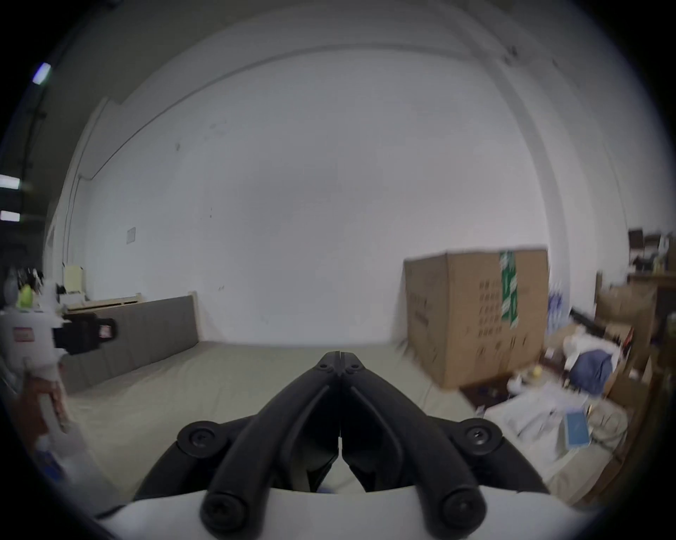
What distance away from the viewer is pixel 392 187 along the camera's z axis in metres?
1.183

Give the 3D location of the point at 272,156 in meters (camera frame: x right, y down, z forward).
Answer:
(-0.469, -0.819, 1.250)

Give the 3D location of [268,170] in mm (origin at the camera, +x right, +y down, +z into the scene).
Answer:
(-488, -706, 1253)

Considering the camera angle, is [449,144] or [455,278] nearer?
[455,278]

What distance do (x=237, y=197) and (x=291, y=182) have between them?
42.1 cm

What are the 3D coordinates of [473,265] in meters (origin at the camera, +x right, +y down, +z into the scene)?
(0.450, -0.016, 0.568)

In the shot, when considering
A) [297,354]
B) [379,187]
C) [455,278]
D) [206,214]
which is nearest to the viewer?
[455,278]

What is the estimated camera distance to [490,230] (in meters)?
1.125

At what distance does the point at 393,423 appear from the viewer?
0.052 m

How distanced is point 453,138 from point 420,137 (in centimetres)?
27.7

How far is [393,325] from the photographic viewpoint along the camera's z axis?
1193 millimetres

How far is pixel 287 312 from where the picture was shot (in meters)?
1.245

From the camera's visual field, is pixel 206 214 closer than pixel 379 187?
No

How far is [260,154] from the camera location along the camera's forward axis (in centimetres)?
125.8

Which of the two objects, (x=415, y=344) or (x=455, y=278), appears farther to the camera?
(x=415, y=344)

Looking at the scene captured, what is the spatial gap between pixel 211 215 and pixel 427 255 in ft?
5.094

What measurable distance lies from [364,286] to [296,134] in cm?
119.2

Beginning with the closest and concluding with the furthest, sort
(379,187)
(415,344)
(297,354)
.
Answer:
(415,344)
(297,354)
(379,187)

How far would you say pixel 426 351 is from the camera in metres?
0.788

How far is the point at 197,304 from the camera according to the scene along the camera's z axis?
4.251ft

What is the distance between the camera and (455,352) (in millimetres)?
575

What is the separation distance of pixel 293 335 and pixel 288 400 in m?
1.261

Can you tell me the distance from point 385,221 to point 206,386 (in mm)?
1295
